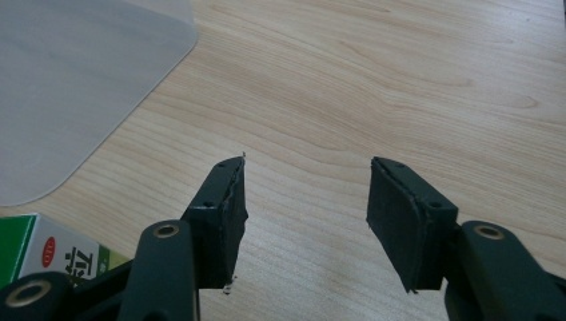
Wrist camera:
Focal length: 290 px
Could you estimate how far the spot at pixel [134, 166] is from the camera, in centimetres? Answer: Looks like 16.5 cm.
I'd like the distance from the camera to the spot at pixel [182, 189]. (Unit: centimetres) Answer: That's 15.8 cm.
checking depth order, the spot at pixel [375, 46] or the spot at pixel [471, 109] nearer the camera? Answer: The spot at pixel [471, 109] is closer.
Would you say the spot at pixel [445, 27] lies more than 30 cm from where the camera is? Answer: No
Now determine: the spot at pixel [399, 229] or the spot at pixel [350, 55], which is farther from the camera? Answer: the spot at pixel [350, 55]
